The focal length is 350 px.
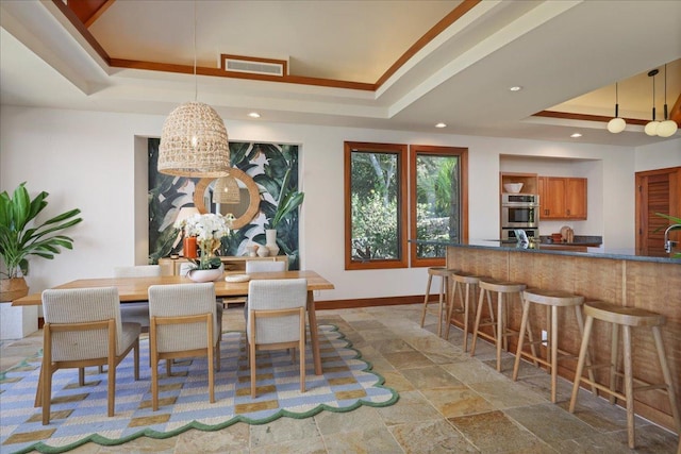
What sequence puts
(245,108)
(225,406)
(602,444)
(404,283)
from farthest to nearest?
(404,283) → (245,108) → (225,406) → (602,444)

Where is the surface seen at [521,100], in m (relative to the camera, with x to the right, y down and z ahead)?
(2.17, -1.51, 4.13)

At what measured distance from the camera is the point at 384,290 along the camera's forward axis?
5418 mm

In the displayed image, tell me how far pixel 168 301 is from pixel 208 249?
0.75 metres

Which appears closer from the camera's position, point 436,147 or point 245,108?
point 245,108

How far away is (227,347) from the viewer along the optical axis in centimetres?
358

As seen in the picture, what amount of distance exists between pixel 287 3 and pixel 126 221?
3.37m

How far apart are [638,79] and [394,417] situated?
19.8ft

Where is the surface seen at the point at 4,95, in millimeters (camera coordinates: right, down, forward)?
(-3757, -1477, 3875)

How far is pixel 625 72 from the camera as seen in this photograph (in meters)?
3.38

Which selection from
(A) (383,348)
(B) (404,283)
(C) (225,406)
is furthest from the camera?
(B) (404,283)

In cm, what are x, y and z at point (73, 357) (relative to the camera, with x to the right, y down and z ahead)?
(-174, 85, 226)

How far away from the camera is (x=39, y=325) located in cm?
427

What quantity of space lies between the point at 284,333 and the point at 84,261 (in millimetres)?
3428

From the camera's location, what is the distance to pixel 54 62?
324 centimetres

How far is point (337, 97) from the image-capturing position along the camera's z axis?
443 centimetres

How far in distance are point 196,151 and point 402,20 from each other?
9.99 feet

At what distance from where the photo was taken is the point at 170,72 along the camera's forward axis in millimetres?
3891

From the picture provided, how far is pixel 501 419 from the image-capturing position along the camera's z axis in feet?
7.37

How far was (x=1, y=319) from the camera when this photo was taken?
12.5 ft

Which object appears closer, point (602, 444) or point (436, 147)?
point (602, 444)

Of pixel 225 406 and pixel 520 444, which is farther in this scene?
pixel 225 406

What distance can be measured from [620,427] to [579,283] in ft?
3.30
